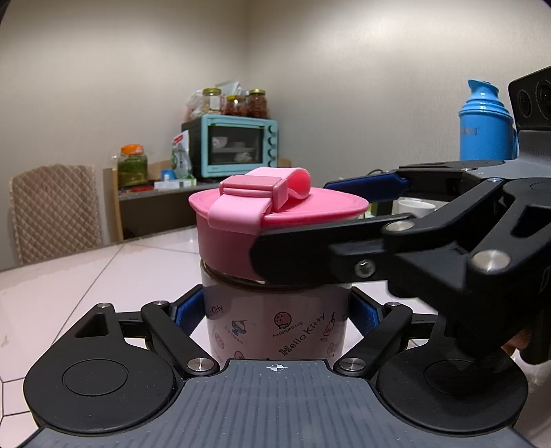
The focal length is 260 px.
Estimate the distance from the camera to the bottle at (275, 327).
About 3.8 inches.

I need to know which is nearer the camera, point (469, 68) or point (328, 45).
Point (469, 68).

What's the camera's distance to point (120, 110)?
About 38.9 inches.

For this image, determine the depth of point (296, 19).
About 42.5 inches.

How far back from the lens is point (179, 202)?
About 48.0 inches.

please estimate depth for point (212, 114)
About 42.4 inches.

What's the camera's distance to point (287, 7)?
About 43.0 inches.

